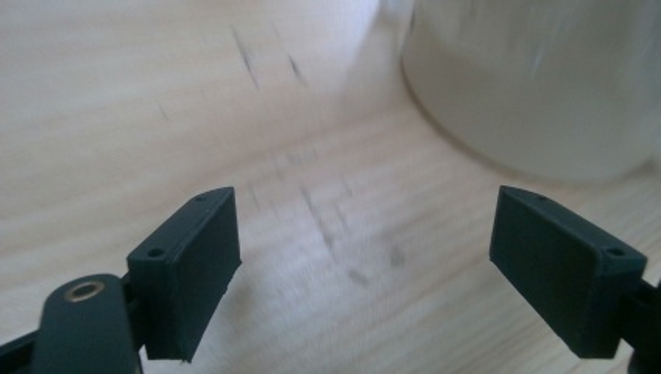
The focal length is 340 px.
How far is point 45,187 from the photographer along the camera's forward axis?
0.148 metres

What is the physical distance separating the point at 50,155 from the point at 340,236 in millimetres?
140

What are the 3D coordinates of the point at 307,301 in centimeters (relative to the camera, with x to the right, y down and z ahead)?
(-0.9, 4.5, 13.4)

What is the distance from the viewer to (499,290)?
5.67 inches

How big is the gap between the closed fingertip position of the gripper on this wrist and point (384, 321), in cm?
5.1

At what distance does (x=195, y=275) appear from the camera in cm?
7.2

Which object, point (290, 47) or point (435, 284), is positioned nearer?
point (435, 284)

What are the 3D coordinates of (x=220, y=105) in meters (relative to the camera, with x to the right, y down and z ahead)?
(-0.060, -0.045, 0.184)

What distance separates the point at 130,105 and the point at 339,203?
0.402 feet

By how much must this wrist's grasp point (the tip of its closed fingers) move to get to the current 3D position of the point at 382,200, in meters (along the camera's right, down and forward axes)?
(0.015, -0.001, 0.049)

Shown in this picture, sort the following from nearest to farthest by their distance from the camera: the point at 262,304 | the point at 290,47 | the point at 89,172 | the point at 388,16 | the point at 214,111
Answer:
the point at 262,304 → the point at 89,172 → the point at 214,111 → the point at 290,47 → the point at 388,16

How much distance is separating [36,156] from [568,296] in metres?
0.209

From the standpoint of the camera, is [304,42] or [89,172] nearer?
[89,172]

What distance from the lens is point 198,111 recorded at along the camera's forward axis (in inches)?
7.11

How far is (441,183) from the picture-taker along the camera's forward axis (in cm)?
17.1

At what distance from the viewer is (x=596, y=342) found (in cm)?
6.9

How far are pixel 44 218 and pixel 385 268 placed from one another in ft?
0.475

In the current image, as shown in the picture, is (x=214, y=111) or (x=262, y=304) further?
(x=214, y=111)

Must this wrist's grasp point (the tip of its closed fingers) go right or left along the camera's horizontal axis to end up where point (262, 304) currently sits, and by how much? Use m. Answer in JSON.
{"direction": "left", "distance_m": 0.036}

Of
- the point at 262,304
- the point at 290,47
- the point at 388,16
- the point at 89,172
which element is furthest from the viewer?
the point at 388,16

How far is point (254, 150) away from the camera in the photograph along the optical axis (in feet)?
0.560

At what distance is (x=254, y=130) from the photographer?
0.178 m

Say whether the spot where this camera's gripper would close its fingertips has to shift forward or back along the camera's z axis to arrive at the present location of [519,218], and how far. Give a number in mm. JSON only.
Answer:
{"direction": "back", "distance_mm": 24}

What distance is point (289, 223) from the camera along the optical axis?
151 mm

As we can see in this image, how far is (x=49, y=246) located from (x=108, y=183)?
3.4cm

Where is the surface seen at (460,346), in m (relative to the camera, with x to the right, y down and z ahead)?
(0.050, 0.062, 0.130)

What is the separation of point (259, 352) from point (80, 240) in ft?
0.284
